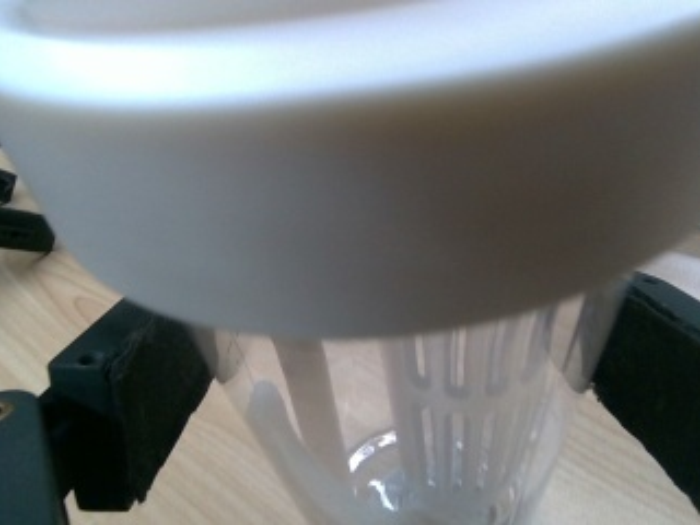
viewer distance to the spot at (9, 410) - 0.061 m
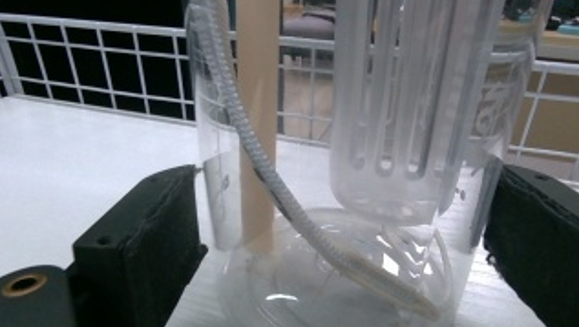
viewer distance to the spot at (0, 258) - 0.130 m
